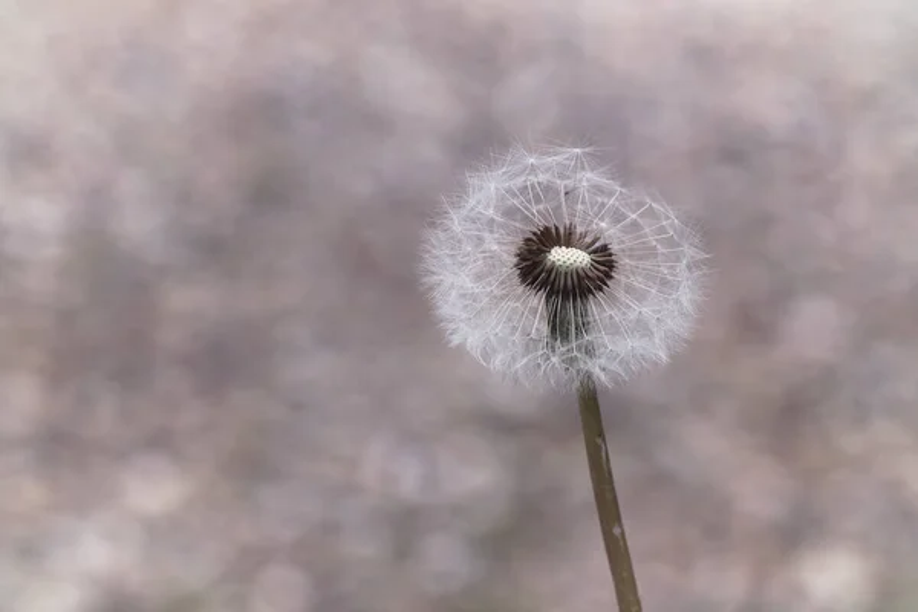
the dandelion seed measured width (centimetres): 4.2
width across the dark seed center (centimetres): 1.5
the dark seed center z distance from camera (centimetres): 20.3
